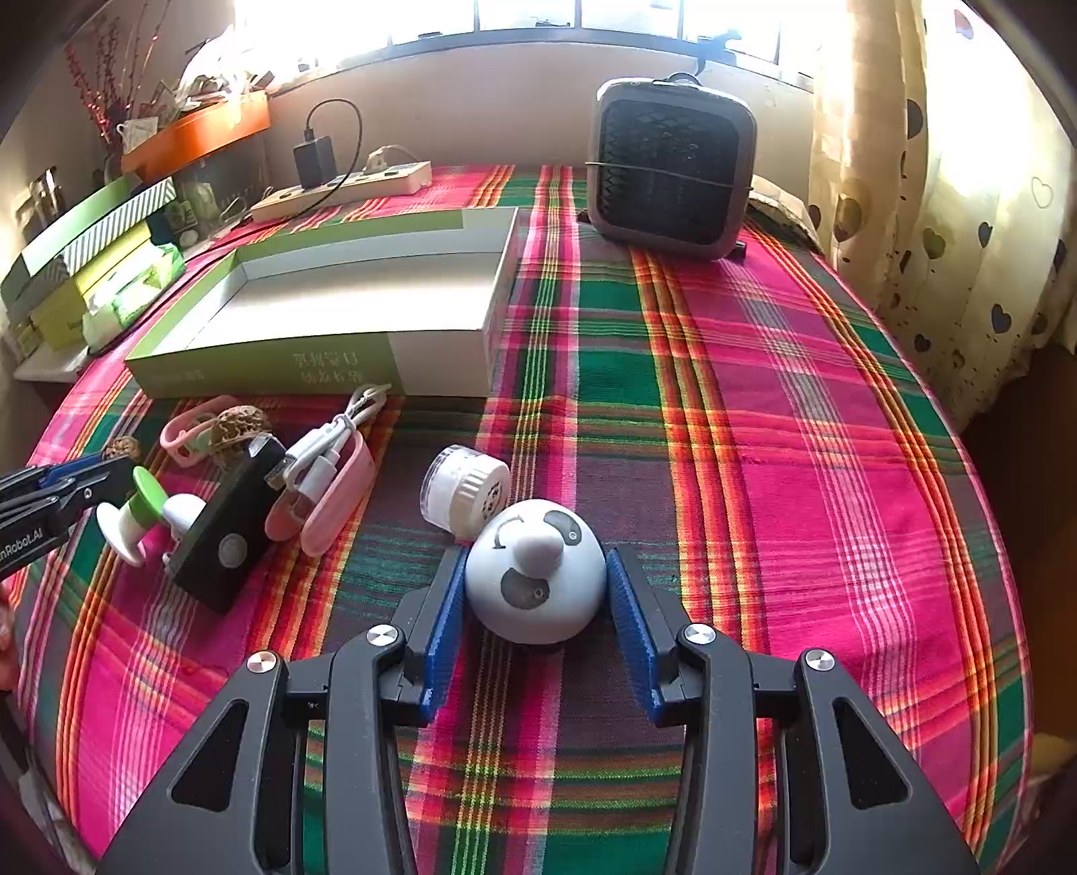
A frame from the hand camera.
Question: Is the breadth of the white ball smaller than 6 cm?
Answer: yes

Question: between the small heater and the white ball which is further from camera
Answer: small heater

